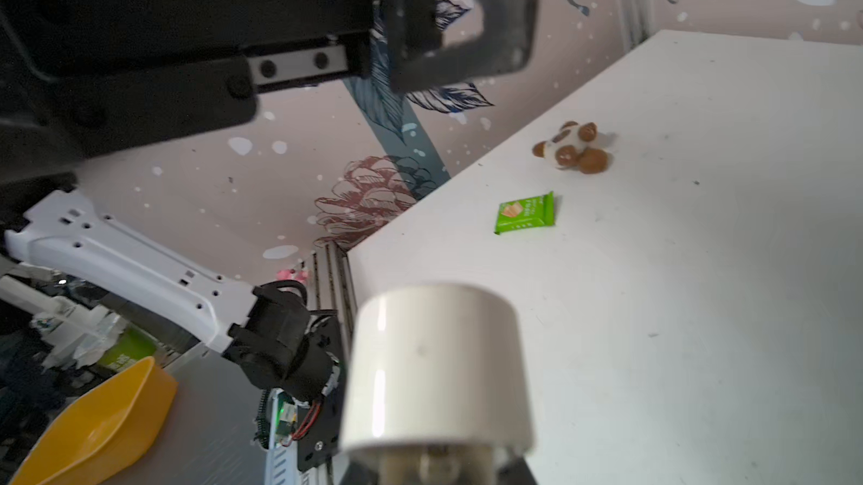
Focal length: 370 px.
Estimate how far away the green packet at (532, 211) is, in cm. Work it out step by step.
True size: about 7.7 cm
Endpoints: (497, 217), (553, 208)
Size in pixels = sqrt((553 - 497)^2 + (217 - 208)^2) = 57 px
Depth = focal length * true size / size in pixels = 370 * 7.7 / 57 = 50.0 cm
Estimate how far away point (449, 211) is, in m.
0.615
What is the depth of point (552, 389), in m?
0.343
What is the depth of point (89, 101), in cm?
10.0
